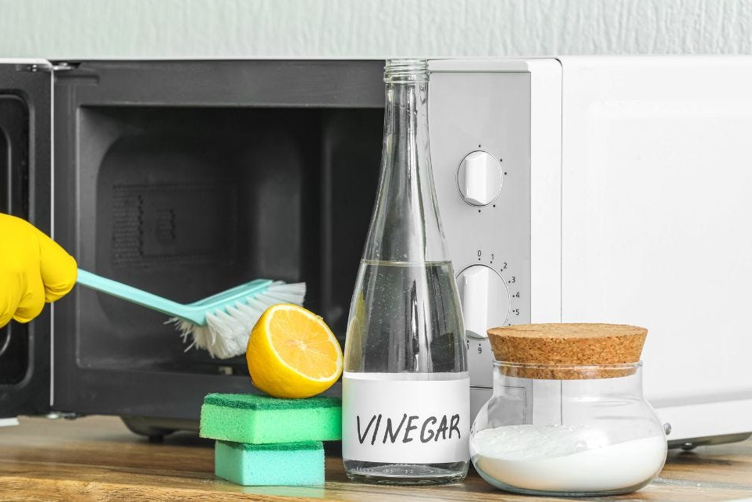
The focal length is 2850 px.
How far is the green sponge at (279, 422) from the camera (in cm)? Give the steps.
Edge pixels: (199, 418), (341, 421)
Physical size ≈ 8.9 cm
Apparent size = √((341 − 199)² + (421 − 418)²) = 142 px
Distance = focal length × physical size ÷ apparent size = 2850 × 8.9 ÷ 142 = 178.6 cm
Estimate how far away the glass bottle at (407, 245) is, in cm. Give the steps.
Edge pixels: (407, 58), (404, 483)
Physical size ≈ 26.5 cm
Apparent size = √((407 − 404)² + (483 − 58)²) = 425 px
Distance = focal length × physical size ÷ apparent size = 2850 × 26.5 ÷ 425 = 177.7 cm
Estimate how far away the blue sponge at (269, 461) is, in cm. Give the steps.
Edge pixels: (214, 463), (325, 464)
Physical size ≈ 6.9 cm
Apparent size = √((325 − 214)² + (464 − 463)²) = 111 px
Distance = focal length × physical size ÷ apparent size = 2850 × 6.9 ÷ 111 = 177.2 cm
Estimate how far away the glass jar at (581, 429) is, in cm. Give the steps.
Edge pixels: (471, 429), (666, 429)
Physical size ≈ 11.8 cm
Apparent size = 666 − 471 = 195 px
Distance = focal length × physical size ÷ apparent size = 2850 × 11.8 ÷ 195 = 172.5 cm
